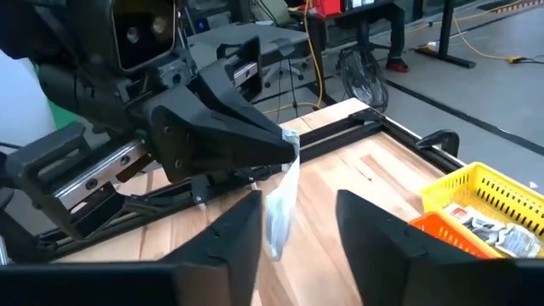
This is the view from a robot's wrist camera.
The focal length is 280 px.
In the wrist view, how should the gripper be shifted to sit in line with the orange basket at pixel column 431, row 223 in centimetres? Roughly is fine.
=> 19 cm to the right, 15 cm down.
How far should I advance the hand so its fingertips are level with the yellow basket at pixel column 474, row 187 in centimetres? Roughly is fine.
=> About 28 cm.
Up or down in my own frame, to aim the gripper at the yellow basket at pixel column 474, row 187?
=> Down.
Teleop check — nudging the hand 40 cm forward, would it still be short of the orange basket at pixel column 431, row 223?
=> No.
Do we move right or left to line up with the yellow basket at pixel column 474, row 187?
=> Right.
